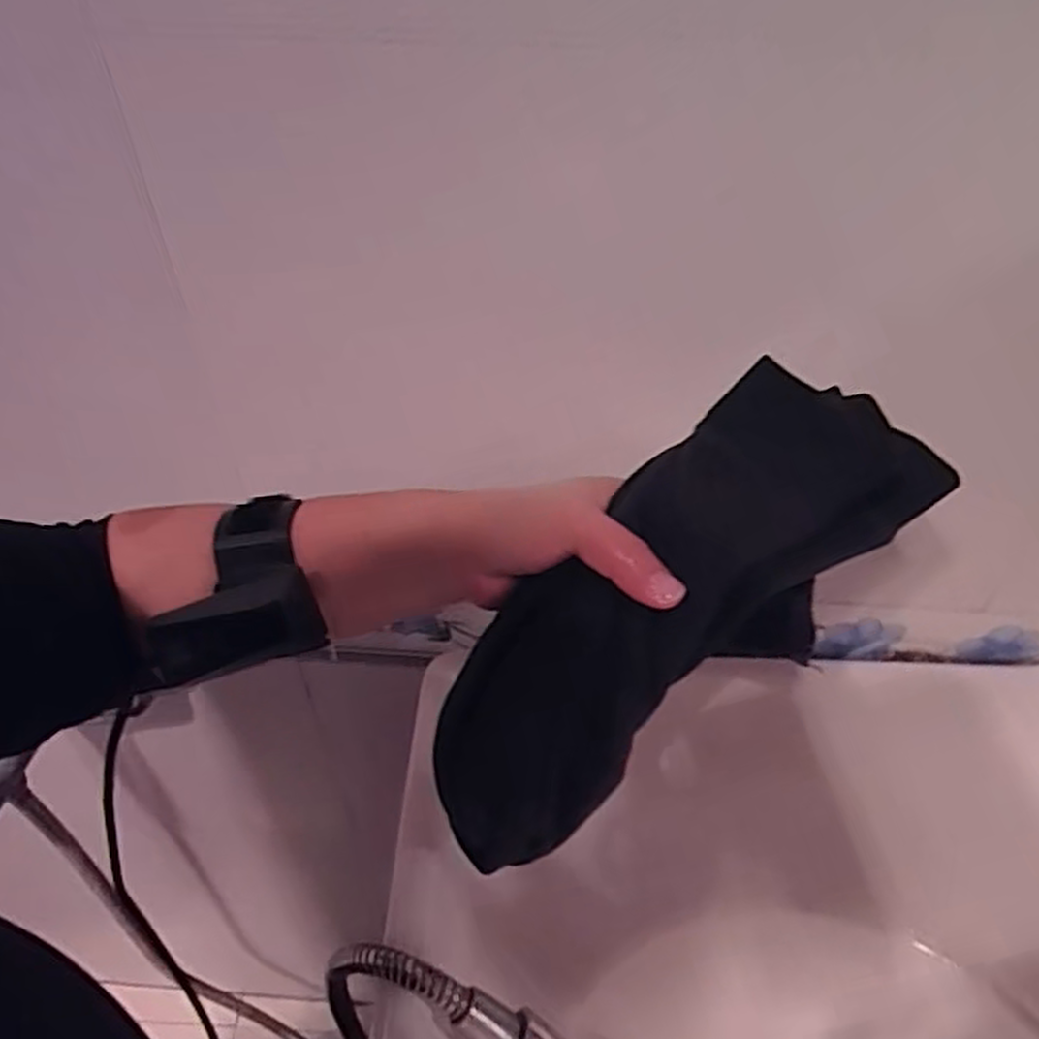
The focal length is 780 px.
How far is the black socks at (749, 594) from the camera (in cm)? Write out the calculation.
Edge pixels: (452, 833), (883, 411)
Physical size ~ 25.2 cm
Apparent size = sqrt((883 - 452)**2 + (833 - 411)**2) = 603 px
Depth = focal length * physical size / apparent size = 780 * 25.2 / 603 = 32.6 cm
